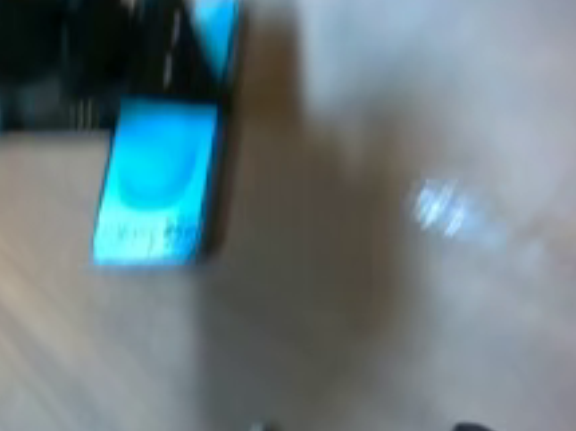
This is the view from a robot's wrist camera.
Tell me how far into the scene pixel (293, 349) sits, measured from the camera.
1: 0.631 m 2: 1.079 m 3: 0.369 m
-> 3: 0.369 m
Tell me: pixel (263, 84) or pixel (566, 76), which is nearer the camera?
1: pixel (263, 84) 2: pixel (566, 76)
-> 2: pixel (566, 76)
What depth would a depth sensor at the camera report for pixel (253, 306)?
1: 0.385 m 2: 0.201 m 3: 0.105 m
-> 1: 0.385 m
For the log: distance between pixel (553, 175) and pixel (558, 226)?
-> 0.020 m
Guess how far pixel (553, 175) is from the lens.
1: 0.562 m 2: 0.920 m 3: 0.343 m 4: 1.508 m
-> 3: 0.343 m
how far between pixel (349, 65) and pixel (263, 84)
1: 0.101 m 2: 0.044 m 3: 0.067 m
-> 2: 0.044 m
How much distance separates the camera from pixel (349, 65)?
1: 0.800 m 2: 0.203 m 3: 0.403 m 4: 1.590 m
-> 3: 0.403 m
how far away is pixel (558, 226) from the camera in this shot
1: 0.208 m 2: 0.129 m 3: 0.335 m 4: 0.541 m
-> 3: 0.335 m
